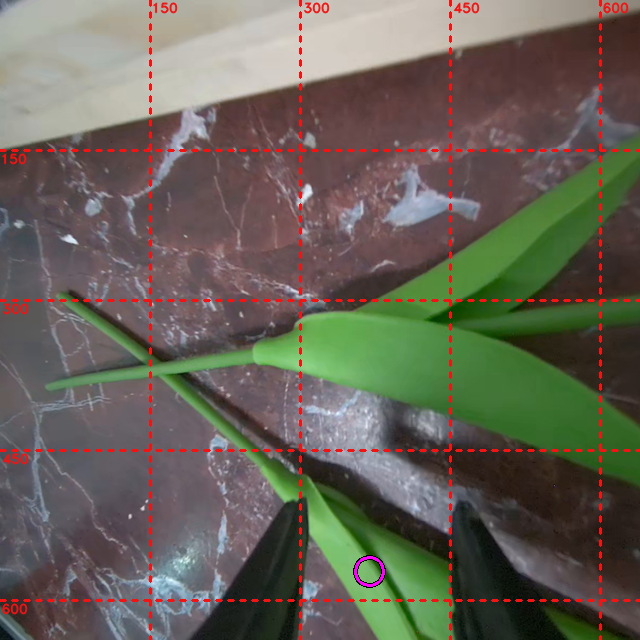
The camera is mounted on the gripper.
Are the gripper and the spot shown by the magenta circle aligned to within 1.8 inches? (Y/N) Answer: Y
